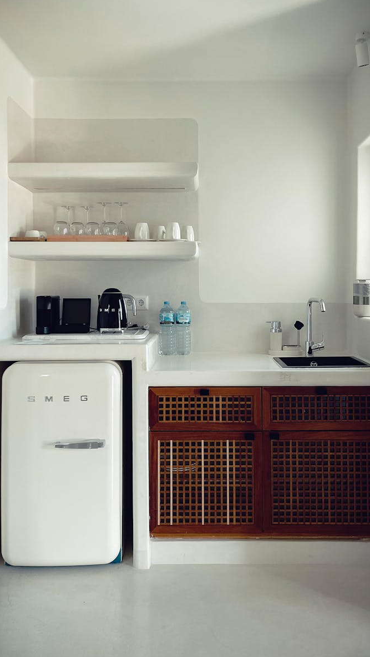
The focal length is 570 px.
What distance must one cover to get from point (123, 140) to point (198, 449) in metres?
1.81

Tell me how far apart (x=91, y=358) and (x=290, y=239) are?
1.41 meters

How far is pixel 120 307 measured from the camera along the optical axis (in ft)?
9.79

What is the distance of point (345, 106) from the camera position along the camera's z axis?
10.6 feet

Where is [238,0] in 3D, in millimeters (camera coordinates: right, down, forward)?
(227, -1382, 2416)

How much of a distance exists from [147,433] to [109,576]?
64cm

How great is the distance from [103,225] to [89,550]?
1.69 metres

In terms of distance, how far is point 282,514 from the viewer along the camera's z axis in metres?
2.57

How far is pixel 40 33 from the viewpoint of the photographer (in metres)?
2.70

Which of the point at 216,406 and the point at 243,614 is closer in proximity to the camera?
the point at 243,614

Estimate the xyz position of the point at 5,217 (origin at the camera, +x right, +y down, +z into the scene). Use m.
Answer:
(-0.89, -0.55, 2.83)

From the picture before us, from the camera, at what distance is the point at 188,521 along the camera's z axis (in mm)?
2586

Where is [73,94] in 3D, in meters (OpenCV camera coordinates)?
(-0.63, -1.33, 3.25)

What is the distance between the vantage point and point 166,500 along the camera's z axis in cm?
259

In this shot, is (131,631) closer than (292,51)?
Yes

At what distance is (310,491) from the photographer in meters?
2.56

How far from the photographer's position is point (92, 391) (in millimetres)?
2470

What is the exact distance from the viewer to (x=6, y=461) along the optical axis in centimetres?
248

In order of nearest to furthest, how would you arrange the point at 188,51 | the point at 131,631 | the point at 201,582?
1. the point at 131,631
2. the point at 201,582
3. the point at 188,51

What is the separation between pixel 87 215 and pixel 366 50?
5.39 feet

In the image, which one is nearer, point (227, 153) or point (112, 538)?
point (112, 538)

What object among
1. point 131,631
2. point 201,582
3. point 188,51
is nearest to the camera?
point 131,631

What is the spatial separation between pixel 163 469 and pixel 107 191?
1.60 m
